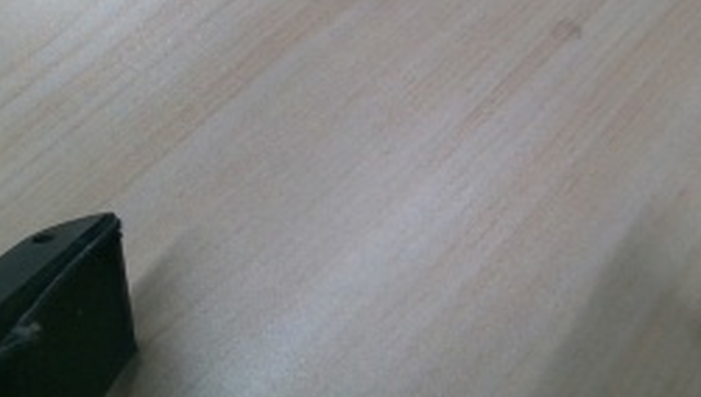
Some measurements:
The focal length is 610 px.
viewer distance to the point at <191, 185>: 11.0 cm.
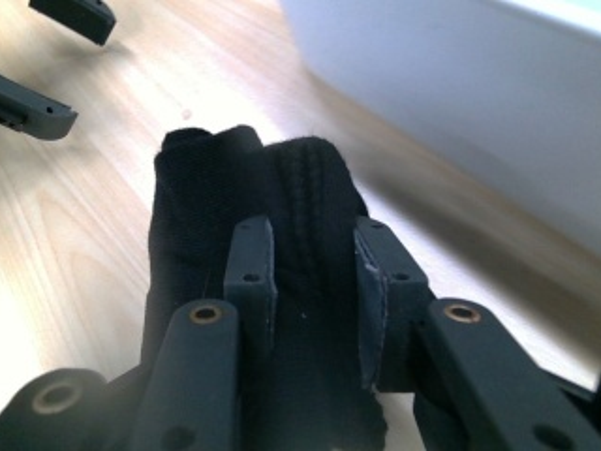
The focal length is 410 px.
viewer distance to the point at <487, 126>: 11.6 cm.
